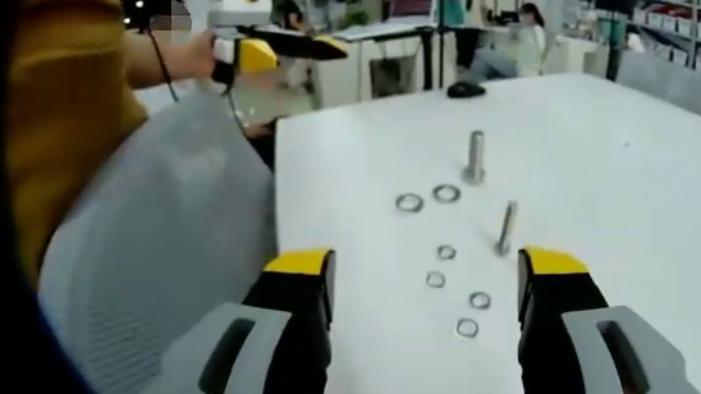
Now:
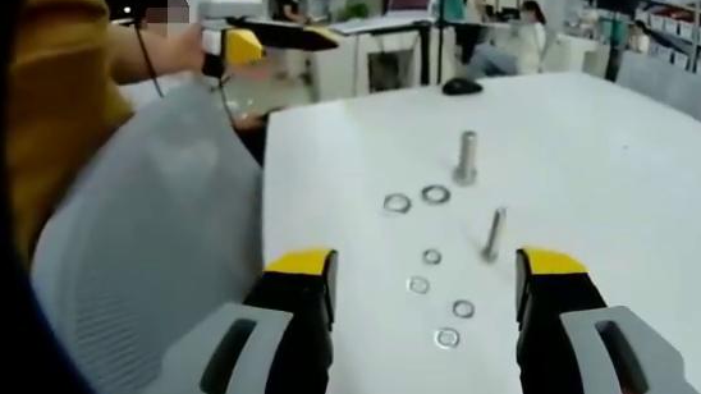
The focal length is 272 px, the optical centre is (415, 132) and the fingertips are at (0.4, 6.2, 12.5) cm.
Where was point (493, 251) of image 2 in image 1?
[505, 245]
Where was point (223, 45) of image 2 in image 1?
[236, 53]
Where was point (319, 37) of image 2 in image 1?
[326, 45]
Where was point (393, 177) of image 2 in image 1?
[403, 178]
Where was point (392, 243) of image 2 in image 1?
[406, 241]
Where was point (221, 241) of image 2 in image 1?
[235, 245]
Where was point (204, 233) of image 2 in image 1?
[217, 237]
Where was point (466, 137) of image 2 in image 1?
[474, 137]
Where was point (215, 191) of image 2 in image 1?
[225, 197]
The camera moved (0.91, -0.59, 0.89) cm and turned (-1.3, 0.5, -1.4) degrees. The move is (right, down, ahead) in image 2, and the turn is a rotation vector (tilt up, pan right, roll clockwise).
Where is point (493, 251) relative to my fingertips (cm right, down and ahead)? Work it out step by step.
In image 1: (505, 245)
Lens distortion: noticeable, but triangulation still works here
Without the rotation = (505, 245) rotated by (1.3, -0.5, 1.4) degrees = (499, 240)
Parallax in y = 240 - 251 = -11 px
Pixels from centre = 240 - 132 = 108 px
Depth = (focal length · move down - pixels from centre · move ahead) / parallax = (272 · (-0.59) - 108 · 0.89) / (-11) = (-160.48 - 96.12) / (-11) = -256.6 / (-11) = 23.3 cm
Right of the camera ≈ 7.4 cm
Down from the camera ≈ 11.3 cm
From the fingertips = (right, down, depth) - fingertips = (7.4, 11.3, 23.3) - (0.4, 6.2, 12.5) = (7.0, 5.1, 10.8) cm
Between the fingers? no
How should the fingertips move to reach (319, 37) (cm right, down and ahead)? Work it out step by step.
In image 1: (326, 45)
Lens distortion: small
Without the rotation = (326, 45) rotated by (1.3, -0.5, 1.4) degrees = (325, 36)
Parallax in x = 325 - 319 = 6 px, too small to triangulate
Depth ≈ 27.8 cm
Right of the camera ≈ -10.8 cm
Down from the camera ≈ -10.6 cm
From the fingertips = (right, down, depth) - fingertips = (-10.8, -10.6, 27.8) - (0.4, 6.2, 12.5) = (-11.2, -16.8, 15.3) cm
Between the fingers? no
